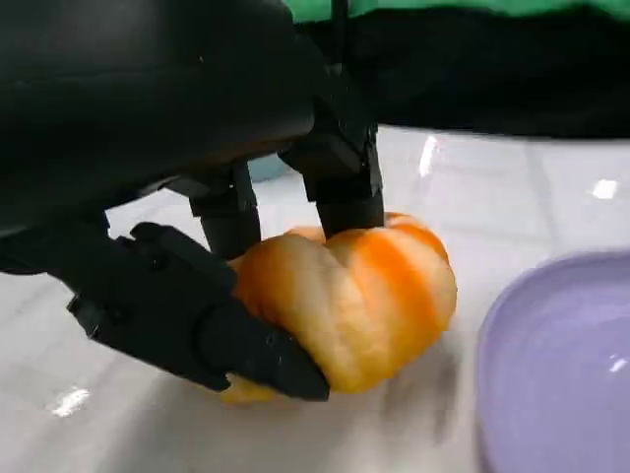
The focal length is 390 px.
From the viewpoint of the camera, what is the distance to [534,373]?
0.509 ft

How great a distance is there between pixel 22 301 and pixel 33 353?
0.148 ft

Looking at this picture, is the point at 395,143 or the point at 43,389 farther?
the point at 395,143

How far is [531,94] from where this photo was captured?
1.775ft

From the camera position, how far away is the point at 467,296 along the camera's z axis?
0.656 ft

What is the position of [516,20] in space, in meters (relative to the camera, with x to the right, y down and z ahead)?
(0.263, -0.293, 0.514)

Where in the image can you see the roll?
(354, 297)

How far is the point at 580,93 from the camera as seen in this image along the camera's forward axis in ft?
1.724

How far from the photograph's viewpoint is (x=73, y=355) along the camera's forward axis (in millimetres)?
175

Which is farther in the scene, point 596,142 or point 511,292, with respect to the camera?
point 596,142

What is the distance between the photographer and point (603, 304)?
179 mm

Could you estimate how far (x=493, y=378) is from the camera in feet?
0.496

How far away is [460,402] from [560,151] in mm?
298

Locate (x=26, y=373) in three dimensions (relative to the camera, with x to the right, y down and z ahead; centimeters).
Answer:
(-12.9, 6.0, 16.8)

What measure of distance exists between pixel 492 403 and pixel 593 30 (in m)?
0.565

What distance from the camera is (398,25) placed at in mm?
527

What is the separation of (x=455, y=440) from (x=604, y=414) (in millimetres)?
57
